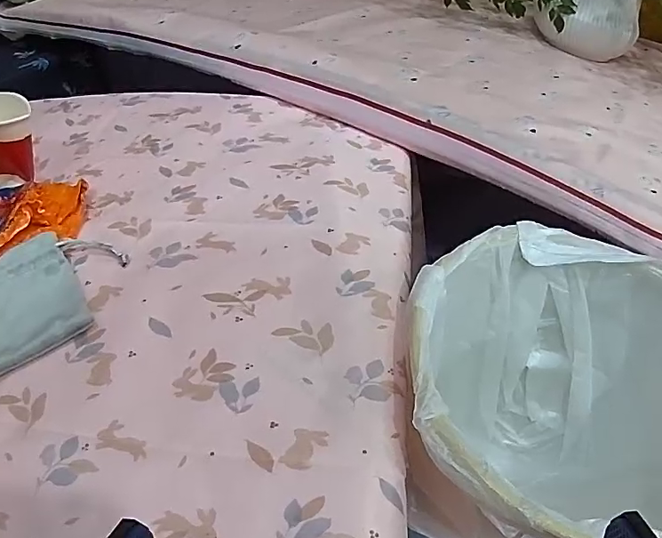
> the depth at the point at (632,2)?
The depth is 641 mm.
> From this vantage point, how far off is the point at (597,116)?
I'd estimate 537 mm.
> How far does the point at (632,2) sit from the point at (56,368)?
Around 812 mm.
